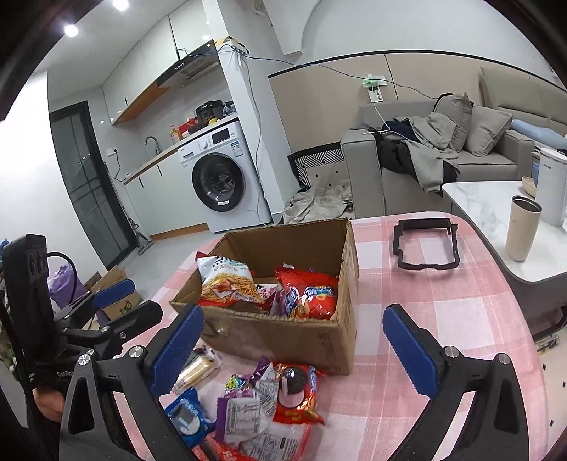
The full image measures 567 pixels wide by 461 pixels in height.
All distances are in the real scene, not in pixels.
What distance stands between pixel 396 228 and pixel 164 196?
2563 millimetres

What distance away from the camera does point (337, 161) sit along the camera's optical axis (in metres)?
2.05

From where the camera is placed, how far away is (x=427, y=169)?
1057mm

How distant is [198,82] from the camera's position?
180.2cm

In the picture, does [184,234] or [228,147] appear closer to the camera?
[228,147]

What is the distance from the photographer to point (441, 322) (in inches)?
9.27

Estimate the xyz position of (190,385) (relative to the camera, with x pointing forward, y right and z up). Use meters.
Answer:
(0.245, -0.151, -0.207)

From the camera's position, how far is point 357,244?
17.56 inches

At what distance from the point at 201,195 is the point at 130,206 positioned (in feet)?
5.01

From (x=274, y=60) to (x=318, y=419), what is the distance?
8.170 ft

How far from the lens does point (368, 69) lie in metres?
1.43

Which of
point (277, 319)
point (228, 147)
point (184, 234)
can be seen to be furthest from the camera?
point (184, 234)

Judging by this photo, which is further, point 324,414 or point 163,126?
point 163,126

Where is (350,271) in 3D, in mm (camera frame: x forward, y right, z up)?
(238, 64, -30)

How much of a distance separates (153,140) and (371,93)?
281.9 centimetres

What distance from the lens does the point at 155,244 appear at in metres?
2.62

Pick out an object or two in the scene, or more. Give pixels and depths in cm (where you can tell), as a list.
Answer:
- red Oreo pack [298, 394]: 19.2 cm
- blue Oreo pack [186, 418]
- clear sandwich cracker pack [197, 369]
- purple candy bag [248, 401]: 14.6 cm
- brown cardboard box [312, 337]: 18.2 cm
- beige tumbler [523, 229]

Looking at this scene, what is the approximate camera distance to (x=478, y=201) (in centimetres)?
60.4
